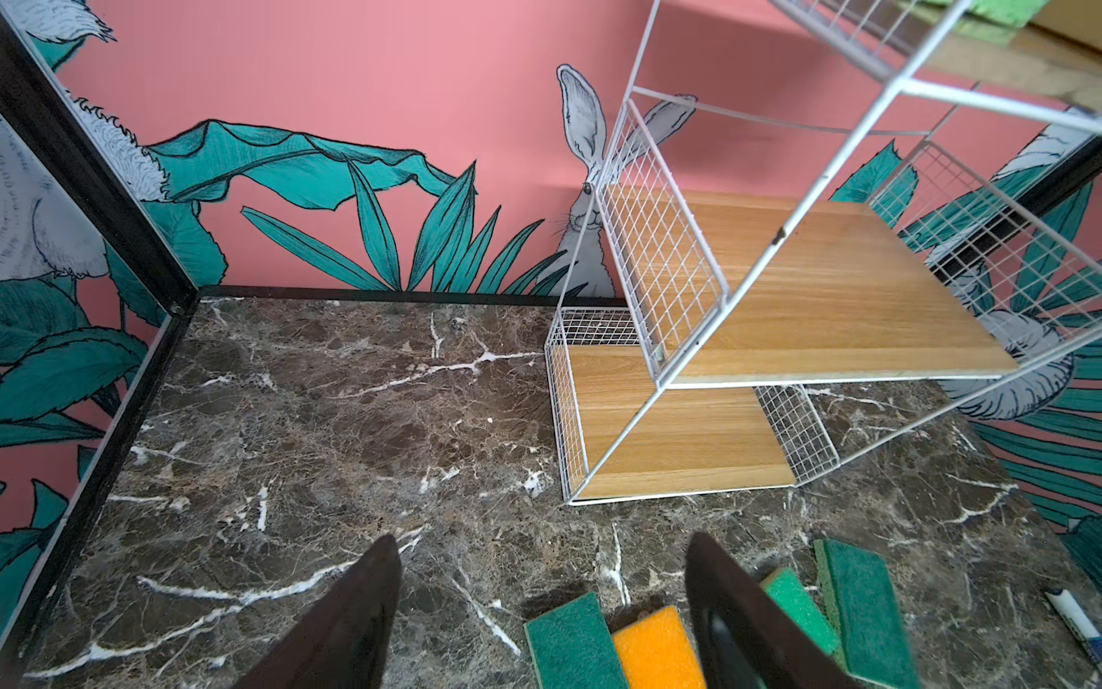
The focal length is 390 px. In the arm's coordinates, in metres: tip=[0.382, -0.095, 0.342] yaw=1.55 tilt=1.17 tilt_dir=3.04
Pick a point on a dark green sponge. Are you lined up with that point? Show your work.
Dark green sponge: pixel (571, 647)
Spot straight below the gripper: (465, 645)
Gap right in the picture ≈ 0.091 m
Gap up in the picture ≈ -0.001 m
Picture right, in the arm's axes = (cos(yaw), sin(yaw)) = (cos(1.55), sin(1.55)) = (0.021, 1.000)
Picture up, in the arm's axes = (-sin(yaw), cos(yaw)) = (-1.000, 0.021)
Move = gap right × picture right + gap up × picture up = 0.091 × (0.021, 1.000) + (-0.001) × (-1.000, 0.021) = (0.003, 0.091) m
New position = tip + move = (0.382, -0.095) + (0.003, 0.091) = (0.385, -0.004) m
Distance to move = √(0.003² + 0.091²) = 0.091 m
Lined up (within 0.02 m)? 0.091 ≥ 0.02, so no
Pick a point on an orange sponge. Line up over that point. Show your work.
Orange sponge: pixel (656, 654)
Spot straight below the gripper: (465, 645)
Gap right in the picture ≈ 0.169 m
Gap up in the picture ≈ -0.005 m
Picture right, in the arm's axes = (cos(yaw), sin(yaw)) = (cos(1.55), sin(1.55)) = (0.021, 1.000)
Picture up, in the arm's axes = (-sin(yaw), cos(yaw)) = (-1.000, 0.021)
Move = gap right × picture right + gap up × picture up = 0.169 × (0.021, 1.000) + (-0.005) × (-1.000, 0.021) = (0.009, 0.169) m
New position = tip + move = (0.382, -0.095) + (0.009, 0.169) = (0.391, 0.074) m
Distance to move = √(0.009² + 0.169²) = 0.169 m
Lined up to begin with (within 0.02 m)? 0.169 ≥ 0.02, so no
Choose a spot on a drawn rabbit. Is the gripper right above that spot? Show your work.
Drawn rabbit: pixel (583, 118)
Spot straight below the gripper: (465, 645)
Gap right in the picture ≈ 0.067 m
Gap up in the picture ≈ 0.424 m
Picture right, in the arm's axes = (cos(yaw), sin(yaw)) = (cos(1.55), sin(1.55)) = (0.021, 1.000)
Picture up, in the arm's axes = (-sin(yaw), cos(yaw)) = (-1.000, 0.021)
Move = gap right × picture right + gap up × picture up = 0.067 × (0.021, 1.000) + 0.424 × (-1.000, 0.021) = (-0.423, 0.076) m
New position = tip + move = (0.382, -0.095) + (-0.423, 0.076) = (-0.041, -0.019) m
Distance to move = √((-0.423)² + 0.076²) = 0.430 m
Lined up (within 0.02 m)? 0.430 ≥ 0.02, so no
